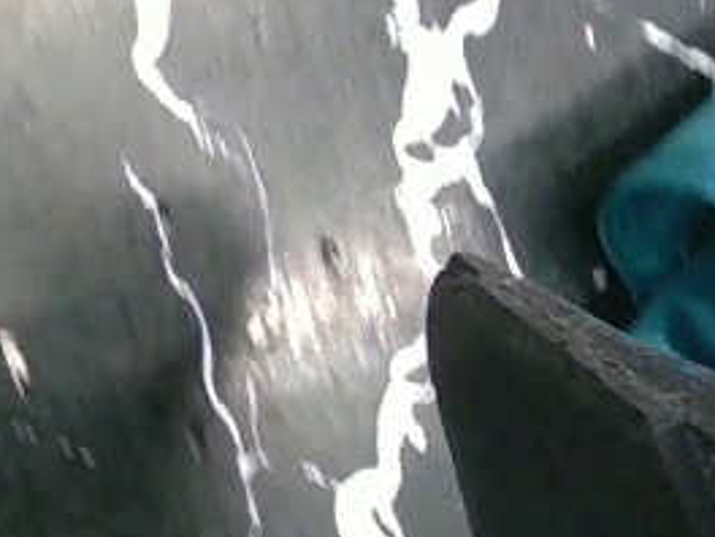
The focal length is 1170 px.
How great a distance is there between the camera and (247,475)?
0.180 meters

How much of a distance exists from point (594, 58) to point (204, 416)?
88 mm

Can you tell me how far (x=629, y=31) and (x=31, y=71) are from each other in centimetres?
10.2

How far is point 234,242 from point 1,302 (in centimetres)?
3.6

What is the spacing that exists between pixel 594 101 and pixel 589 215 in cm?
1.9

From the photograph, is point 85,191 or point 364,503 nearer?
point 85,191

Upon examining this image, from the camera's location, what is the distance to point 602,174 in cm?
20.5

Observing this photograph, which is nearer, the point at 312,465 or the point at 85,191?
the point at 85,191

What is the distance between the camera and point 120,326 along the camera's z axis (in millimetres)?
168

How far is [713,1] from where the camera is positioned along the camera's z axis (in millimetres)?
214

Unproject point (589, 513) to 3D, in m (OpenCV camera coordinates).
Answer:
(0.020, 0.021, 0.113)

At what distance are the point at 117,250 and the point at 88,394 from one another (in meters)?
0.021

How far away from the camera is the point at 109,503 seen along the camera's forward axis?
0.169 metres

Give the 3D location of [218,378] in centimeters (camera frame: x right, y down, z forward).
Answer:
(-2.1, 1.6, 17.6)

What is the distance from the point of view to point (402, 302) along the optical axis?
0.189m

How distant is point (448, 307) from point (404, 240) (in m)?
0.038

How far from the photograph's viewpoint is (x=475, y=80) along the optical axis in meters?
0.193

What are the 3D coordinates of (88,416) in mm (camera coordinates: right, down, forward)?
(-38, 21, 167)

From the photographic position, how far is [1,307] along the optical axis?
0.159 m

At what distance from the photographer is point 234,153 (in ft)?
0.570
